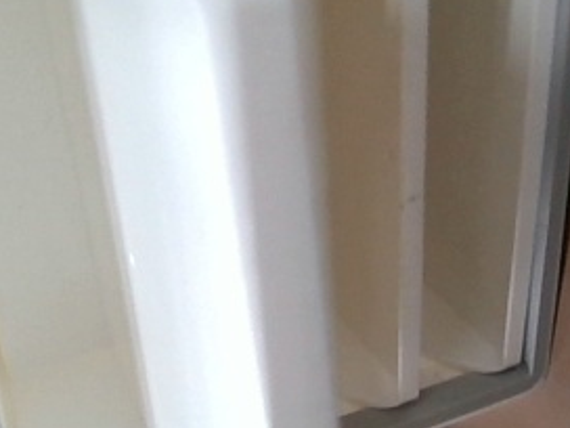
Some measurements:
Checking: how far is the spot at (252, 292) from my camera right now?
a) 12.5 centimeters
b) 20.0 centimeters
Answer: a
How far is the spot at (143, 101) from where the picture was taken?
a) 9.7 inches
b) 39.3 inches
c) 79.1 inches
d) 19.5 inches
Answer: a
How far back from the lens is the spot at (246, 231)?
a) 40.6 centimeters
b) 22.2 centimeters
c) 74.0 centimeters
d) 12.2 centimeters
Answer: d
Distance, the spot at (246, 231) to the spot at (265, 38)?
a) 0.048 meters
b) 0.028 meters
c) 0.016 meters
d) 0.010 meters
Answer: b
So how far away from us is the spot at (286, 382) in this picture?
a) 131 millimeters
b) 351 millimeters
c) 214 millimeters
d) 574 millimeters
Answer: a
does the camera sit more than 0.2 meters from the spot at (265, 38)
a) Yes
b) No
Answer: b
